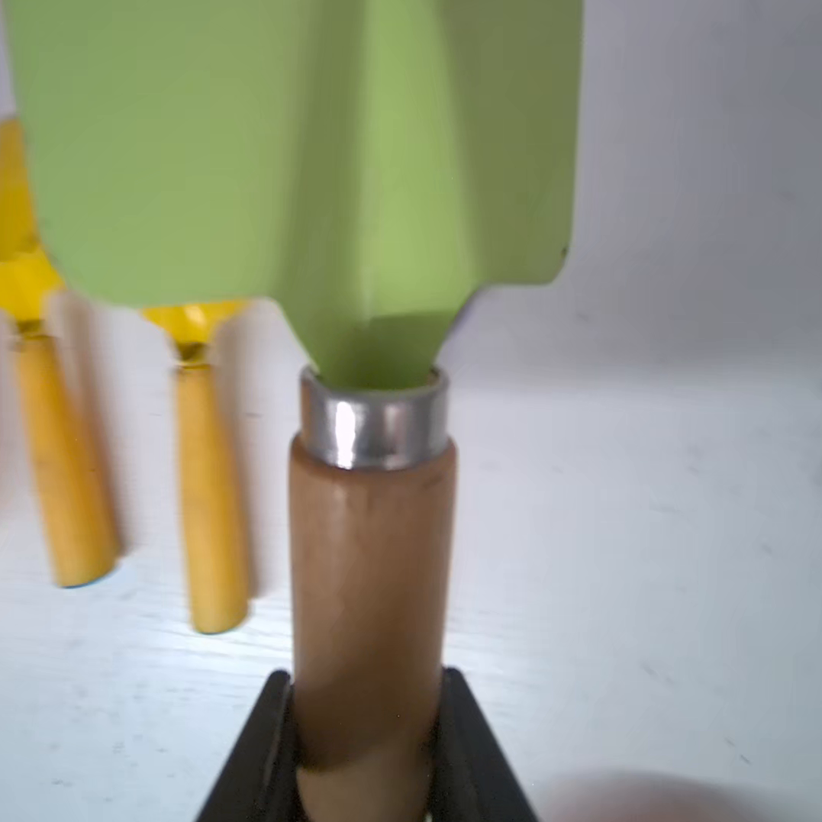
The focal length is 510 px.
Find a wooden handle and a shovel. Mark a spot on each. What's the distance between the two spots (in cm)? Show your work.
Wooden handle: pixel (369, 518), depth ~ 6.4 cm
Shovel: pixel (298, 124), depth ~ 5.6 cm
Difference across the image ~ 4.3 cm
Depth difference = 6.4 - 5.6 = 0.8 cm
Straight-line distance = sqrt(difference across the image**2 + depth difference**2) = sqrt(4.3**2 + 0.8**2) = 4.4 cm
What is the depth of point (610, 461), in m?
0.193
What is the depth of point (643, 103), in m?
0.186
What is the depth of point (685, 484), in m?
0.188
